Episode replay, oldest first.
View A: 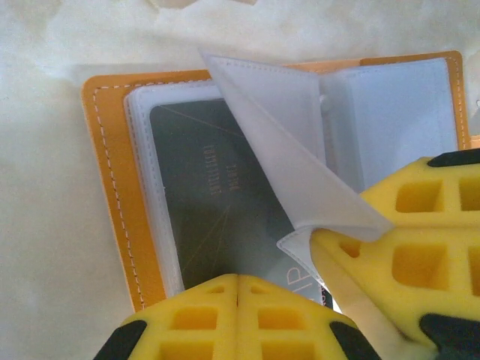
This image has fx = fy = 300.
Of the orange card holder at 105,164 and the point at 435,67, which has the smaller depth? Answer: orange card holder at 105,164
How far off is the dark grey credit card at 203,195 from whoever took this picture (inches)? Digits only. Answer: 3.5
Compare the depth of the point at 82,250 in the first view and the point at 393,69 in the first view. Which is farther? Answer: point at 393,69 in the first view
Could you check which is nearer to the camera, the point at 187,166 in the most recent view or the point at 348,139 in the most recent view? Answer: point at 187,166 in the most recent view
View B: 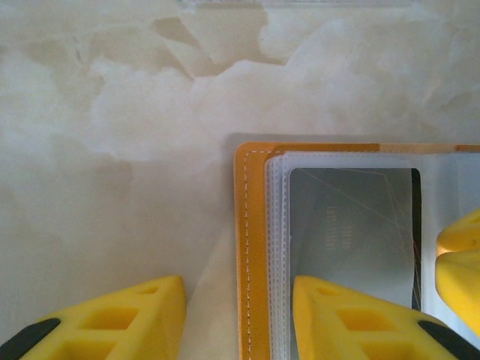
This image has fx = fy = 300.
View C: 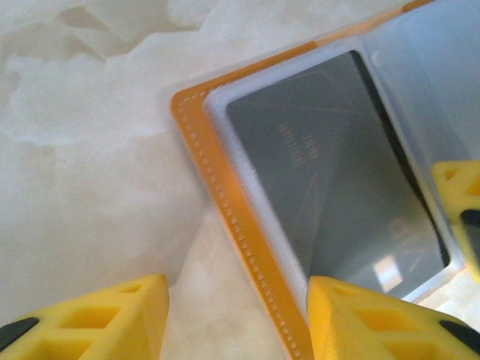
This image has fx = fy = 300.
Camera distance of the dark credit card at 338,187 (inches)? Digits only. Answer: 3.9
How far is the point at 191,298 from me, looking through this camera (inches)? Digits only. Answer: 3.9
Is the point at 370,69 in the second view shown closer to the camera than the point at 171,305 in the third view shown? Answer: nope
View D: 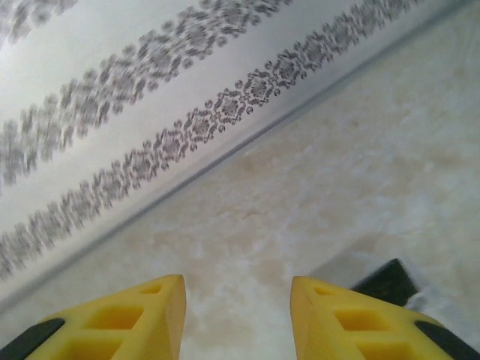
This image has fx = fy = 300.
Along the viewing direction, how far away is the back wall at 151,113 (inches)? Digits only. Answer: 17.6
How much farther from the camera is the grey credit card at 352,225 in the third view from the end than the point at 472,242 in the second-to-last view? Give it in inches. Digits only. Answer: 0.9
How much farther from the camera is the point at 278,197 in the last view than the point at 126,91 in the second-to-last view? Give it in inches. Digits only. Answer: 13.9
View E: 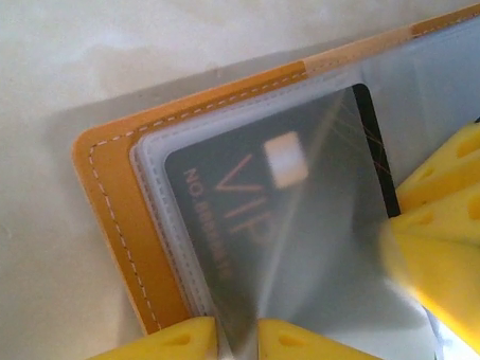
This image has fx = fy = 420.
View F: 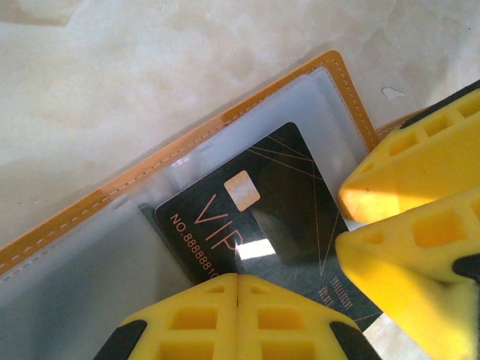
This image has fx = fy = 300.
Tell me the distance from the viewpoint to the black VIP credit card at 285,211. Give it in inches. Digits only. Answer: 3.9
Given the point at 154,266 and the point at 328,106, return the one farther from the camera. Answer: point at 328,106
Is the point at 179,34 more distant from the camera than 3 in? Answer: yep
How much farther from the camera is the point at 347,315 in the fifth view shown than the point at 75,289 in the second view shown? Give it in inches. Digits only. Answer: 0.8
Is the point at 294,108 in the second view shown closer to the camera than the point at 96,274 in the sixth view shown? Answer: nope
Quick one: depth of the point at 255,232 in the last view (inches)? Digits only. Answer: 3.7
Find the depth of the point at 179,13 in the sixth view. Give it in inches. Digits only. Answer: 3.7
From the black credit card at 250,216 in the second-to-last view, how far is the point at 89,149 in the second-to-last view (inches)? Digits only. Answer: 1.5
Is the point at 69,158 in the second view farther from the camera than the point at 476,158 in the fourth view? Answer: nope
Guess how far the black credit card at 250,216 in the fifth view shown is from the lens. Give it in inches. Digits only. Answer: 3.7
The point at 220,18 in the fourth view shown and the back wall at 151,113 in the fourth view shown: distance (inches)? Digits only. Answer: 6.6
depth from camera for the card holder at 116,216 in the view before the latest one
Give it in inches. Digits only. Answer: 3.3
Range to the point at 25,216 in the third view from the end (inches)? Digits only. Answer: 17.9
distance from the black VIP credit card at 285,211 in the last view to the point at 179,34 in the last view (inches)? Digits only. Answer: 2.7
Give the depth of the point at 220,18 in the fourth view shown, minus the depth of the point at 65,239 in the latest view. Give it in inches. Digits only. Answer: 13.1
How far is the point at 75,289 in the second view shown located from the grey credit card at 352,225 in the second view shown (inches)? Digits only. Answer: 3.5
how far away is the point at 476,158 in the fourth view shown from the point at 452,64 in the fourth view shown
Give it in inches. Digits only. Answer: 7.9
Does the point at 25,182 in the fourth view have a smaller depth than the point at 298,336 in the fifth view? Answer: nope
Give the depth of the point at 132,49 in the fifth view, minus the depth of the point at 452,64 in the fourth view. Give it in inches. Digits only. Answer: -15.6
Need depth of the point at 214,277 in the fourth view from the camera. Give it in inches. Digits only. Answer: 16.3
